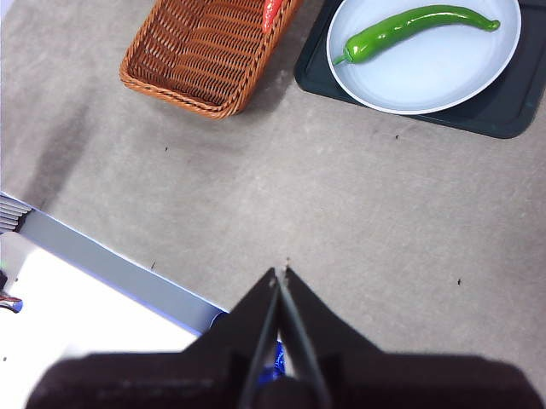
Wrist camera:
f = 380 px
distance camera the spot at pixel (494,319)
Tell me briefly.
Depth: 13.8 inches.
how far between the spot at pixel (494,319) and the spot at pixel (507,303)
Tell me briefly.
About 0.7 inches.
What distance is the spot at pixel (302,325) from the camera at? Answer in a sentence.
The spot at pixel (302,325) sits about 3.5 inches away.
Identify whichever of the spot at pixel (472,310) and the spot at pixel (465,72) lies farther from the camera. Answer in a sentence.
The spot at pixel (465,72) is the more distant one.
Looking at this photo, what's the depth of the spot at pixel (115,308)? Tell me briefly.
Approximately 19.4 inches.
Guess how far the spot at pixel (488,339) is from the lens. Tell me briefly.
About 13.7 inches from the camera.
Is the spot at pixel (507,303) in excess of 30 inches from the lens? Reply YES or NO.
NO
